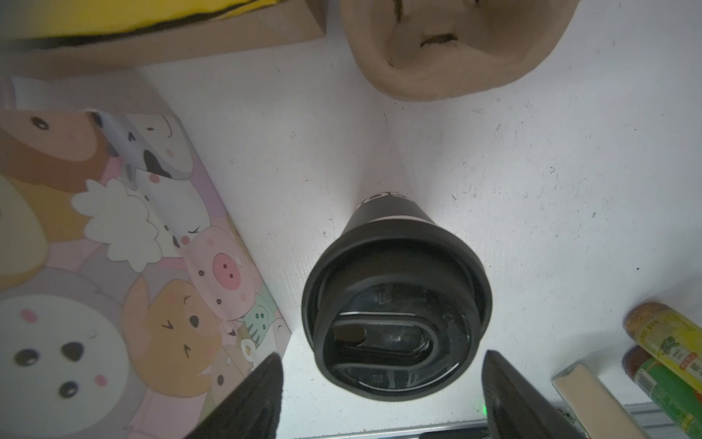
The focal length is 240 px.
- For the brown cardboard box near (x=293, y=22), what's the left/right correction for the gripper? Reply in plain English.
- Roughly 42 millimetres to the left.
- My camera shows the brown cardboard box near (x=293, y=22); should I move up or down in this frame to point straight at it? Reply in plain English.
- The answer is up.
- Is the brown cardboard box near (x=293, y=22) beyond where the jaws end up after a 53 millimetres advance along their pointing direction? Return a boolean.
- True
